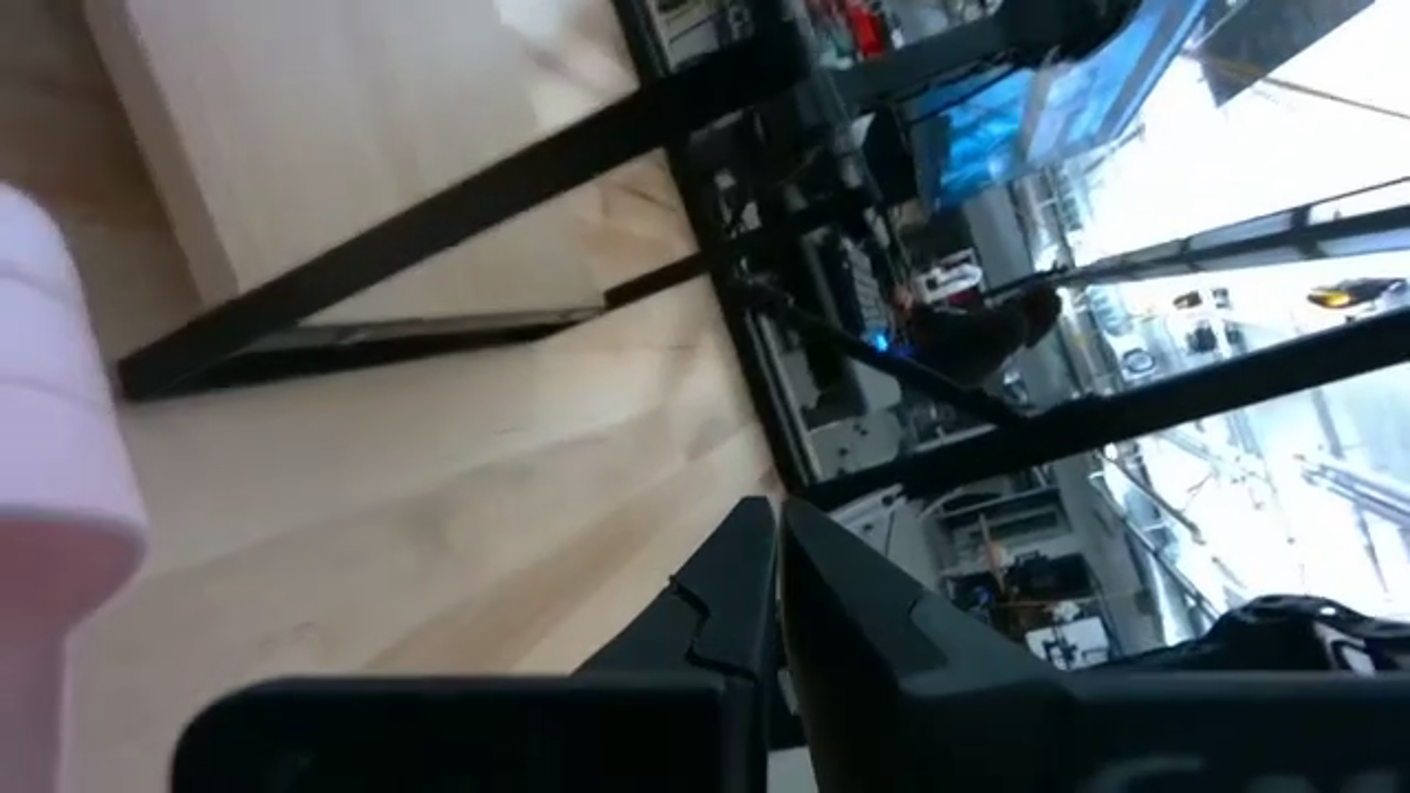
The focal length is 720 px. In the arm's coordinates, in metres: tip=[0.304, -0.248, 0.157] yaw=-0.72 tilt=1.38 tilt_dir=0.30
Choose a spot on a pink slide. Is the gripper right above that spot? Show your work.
Pink slide: at (56, 441)
Going straight down, the gripper lands at: (62, 652)
Error right in the image ~ -0.045 m
Error up in the image ~ 0.014 m
Image right, in the arm's axes = (cos(yaw), sin(yaw)) = (cos(-0.72), sin(-0.72)) = (0.752, -0.659)
Image up, in the arm's axes = (-sin(yaw), cos(yaw)) = (0.659, 0.752)
Move = error right * image right + error up * image up = -0.045 * (0.752, -0.659) + 0.014 * (0.659, 0.752) = (-0.025, 0.040) m
Goal = tip + move = (0.304, -0.248) + (-0.025, 0.040) = (0.279, -0.208) m
Length of the move = sqrt((-0.025)**2 + 0.040**2) = 0.047 m
Lined up (within 0.02 m)? 0.047 >= 0.02, so no
